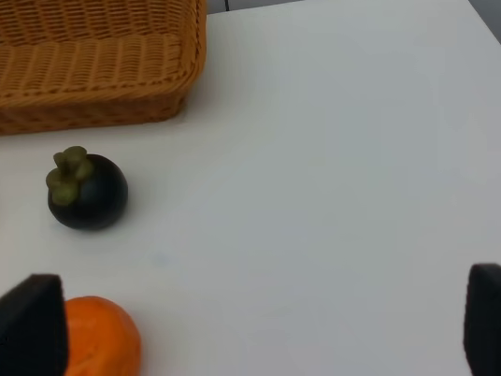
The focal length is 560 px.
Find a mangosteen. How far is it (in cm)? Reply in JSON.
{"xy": [86, 184], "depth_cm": 44.3}
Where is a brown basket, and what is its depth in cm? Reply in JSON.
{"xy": [45, 58], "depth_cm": 64.7}
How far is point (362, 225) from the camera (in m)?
0.459
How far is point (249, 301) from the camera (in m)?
0.421
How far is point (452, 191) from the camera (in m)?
0.476
